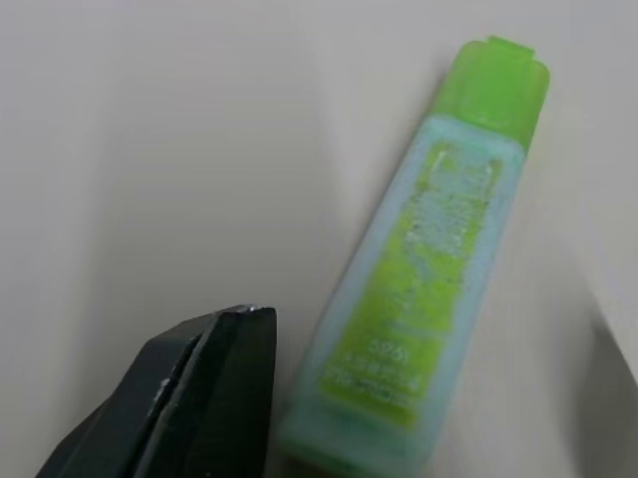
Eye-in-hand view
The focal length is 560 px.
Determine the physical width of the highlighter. 0.025 m
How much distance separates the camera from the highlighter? 0.099 m
